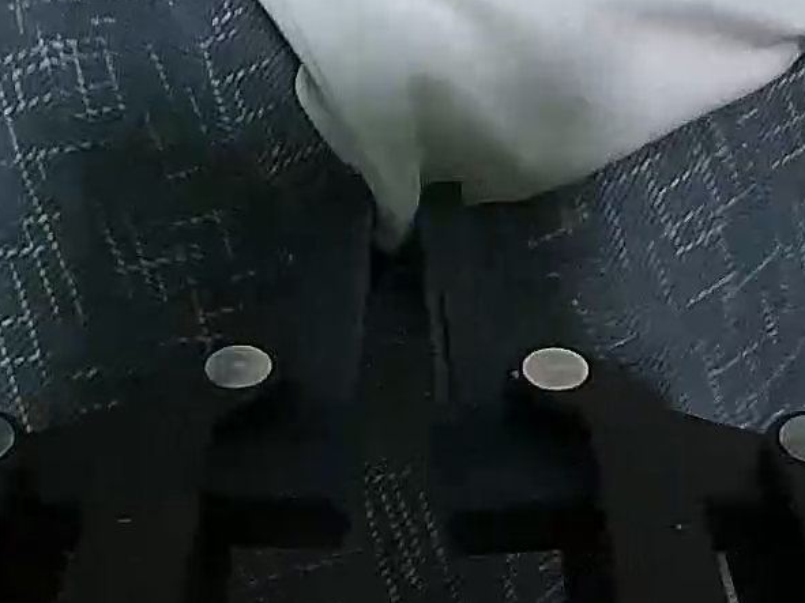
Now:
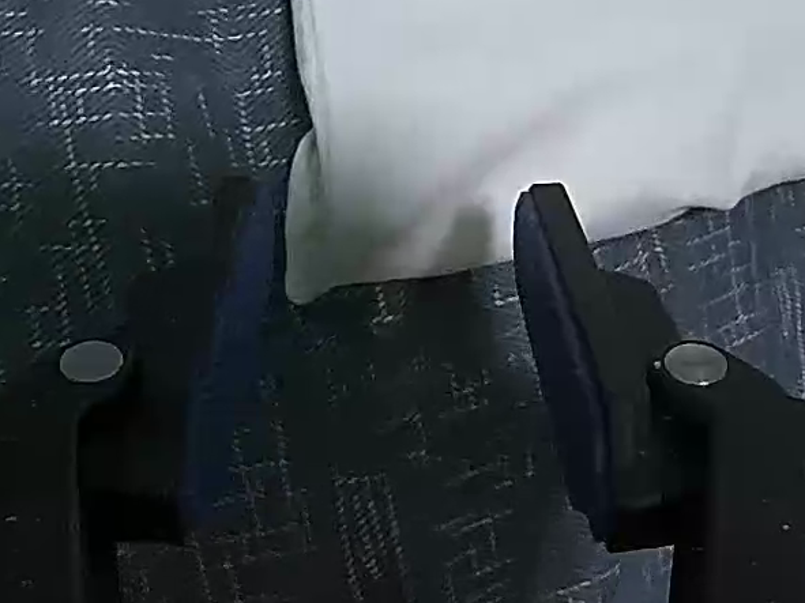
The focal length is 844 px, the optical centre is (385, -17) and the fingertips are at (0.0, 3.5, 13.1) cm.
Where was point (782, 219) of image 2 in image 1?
out of view
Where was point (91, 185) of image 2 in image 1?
[41, 176]
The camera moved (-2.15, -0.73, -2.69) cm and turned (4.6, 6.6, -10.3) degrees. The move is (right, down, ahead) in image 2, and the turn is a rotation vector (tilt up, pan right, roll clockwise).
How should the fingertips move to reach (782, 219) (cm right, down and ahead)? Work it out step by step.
In image 1: out of view, so can't triangulate
Depth by eye ≈ 19.5 cm
Right of the camera ≈ 10.3 cm
Down from the camera ≈ 6.1 cm
Offset = (right, down, depth) - fingertips = (10.3, 6.1, 19.5) - (0.0, 3.5, 13.1) = (10.3, 2.6, 6.4) cm
Between the fingers? no
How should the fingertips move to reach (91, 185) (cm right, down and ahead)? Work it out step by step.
In image 1: (41, 176)
Lens distortion: noticeable, but triangulation still works here
With the camera's turn undone = (41, 176) rotated by (-4.6, -6.6, 10.3) degrees = (-125, 183)
Parallax in x = -125 - 91 = -216 px
Pixels from centre = -125 - 385 = -510 px
Depth = (focal length * move right - pixels from centre * move ahead) / parallax = (844 * (-2.15) - (-510) * (-2.69)) / (-216) = (-1814.6 - 1371.9) / (-216) = -3186.5 / (-216) = 14.8 cm
Right of the camera ≈ -5.5 cm
Down from the camera ≈ 3.8 cm
Offset = (right, down, depth) - fingertips = (-5.5, 3.8, 14.8) - (0.0, 3.5, 13.1) = (-5.5, 0.3, 1.7) cm
Between the fingers? no
